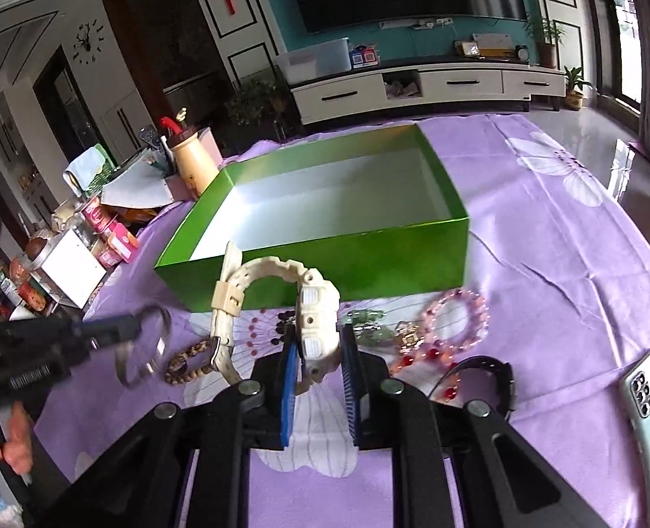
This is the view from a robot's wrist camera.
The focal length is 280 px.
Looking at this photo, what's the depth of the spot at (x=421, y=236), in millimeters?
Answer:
185 mm.
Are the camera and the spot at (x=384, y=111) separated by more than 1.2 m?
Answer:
Yes.
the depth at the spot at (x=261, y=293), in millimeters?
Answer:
249 mm.
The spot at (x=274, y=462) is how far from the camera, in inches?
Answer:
6.4 in.
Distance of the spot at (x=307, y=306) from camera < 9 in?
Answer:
Yes.
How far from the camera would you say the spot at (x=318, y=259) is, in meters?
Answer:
0.209 m.
